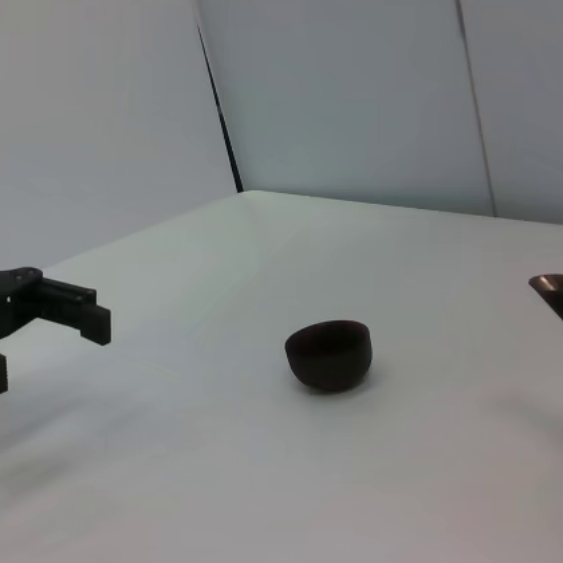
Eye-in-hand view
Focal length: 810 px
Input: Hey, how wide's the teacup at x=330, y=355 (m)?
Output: ~0.048m
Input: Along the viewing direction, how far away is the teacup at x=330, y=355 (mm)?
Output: ~470mm
